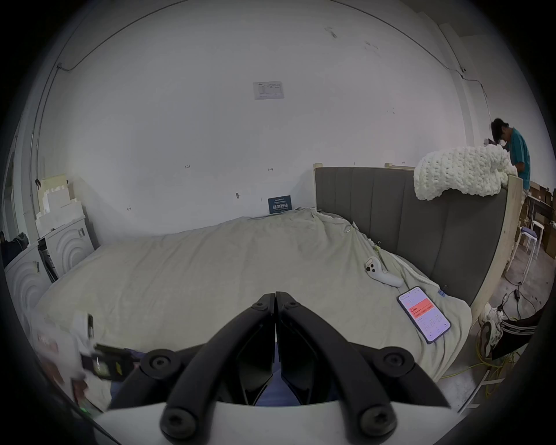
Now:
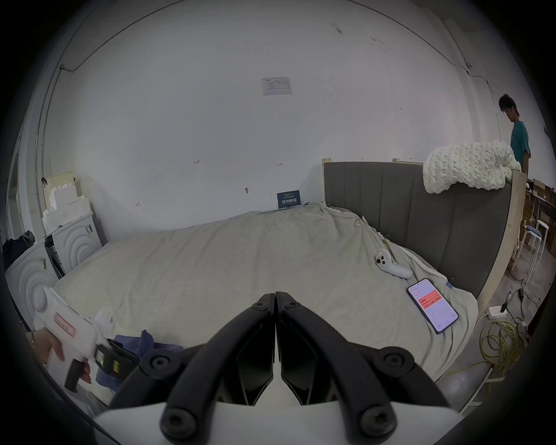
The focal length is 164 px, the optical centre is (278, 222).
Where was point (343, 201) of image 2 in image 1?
[334, 207]
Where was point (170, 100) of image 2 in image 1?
[163, 104]
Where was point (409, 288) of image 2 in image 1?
[400, 297]
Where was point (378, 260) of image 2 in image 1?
[368, 268]
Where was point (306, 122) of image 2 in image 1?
[298, 127]
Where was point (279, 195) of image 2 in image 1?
[270, 200]
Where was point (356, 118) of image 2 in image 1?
[348, 123]
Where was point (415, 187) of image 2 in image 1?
[406, 193]
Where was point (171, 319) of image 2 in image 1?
[160, 326]
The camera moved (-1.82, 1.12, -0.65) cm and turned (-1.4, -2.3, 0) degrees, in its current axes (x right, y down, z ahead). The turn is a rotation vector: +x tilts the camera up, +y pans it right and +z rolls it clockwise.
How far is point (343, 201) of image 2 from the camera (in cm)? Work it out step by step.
Same point in image 1: (334, 207)
Lens distortion: small
With the camera's turn undone = (334, 207) rotated by (1.4, 2.3, 0) degrees = (342, 203)
Parallax in y = 203 − 201 = 2 px, too small to triangulate
Depth ≈ 90.3 cm
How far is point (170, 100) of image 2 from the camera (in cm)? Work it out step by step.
Same point in image 1: (163, 104)
Lens distortion: too large to triangulate
Depth ≈ 85.8 cm
